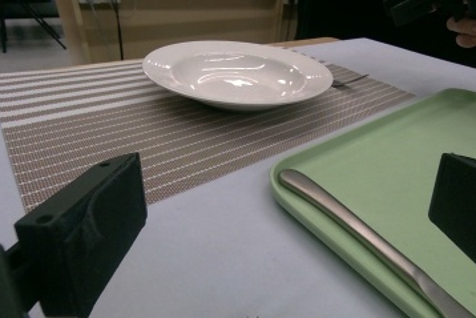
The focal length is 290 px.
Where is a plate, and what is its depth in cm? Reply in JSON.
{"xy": [238, 75], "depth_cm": 38.4}
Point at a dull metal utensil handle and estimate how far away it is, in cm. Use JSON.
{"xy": [297, 181], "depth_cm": 20.8}
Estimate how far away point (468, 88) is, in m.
0.46
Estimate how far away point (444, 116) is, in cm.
34.8
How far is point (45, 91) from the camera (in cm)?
31.2
